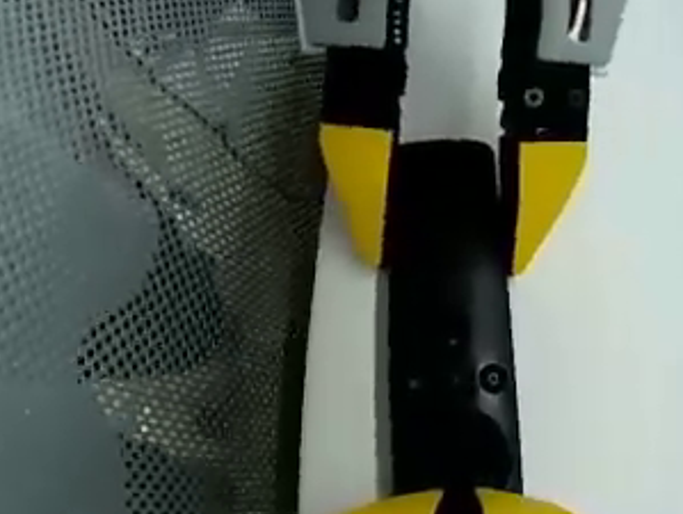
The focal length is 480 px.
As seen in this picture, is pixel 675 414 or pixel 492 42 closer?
pixel 675 414

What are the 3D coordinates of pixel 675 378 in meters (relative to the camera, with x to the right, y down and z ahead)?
(0.108, 0.041, 0.126)

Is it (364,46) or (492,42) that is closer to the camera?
(364,46)

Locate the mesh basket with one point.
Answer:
[5,252]

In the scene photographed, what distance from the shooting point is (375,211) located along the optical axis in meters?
0.14

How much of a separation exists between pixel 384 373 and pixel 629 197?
111 mm

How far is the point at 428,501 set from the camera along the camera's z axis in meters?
0.10

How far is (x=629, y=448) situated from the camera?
0.12 m

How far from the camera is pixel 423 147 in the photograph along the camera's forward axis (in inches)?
6.49

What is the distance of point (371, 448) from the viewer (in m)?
0.14

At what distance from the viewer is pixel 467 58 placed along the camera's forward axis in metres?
0.20

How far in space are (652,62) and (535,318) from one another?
0.473ft

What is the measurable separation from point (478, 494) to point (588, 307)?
0.252ft

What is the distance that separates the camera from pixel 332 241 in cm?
17.0

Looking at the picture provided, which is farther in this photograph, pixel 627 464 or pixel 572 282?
pixel 572 282

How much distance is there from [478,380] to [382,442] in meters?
0.04

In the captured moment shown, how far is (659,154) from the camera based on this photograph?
6.27 inches

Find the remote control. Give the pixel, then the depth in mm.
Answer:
[451, 343], 134 mm

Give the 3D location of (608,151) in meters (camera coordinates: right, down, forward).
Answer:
(0.103, -0.043, 0.164)
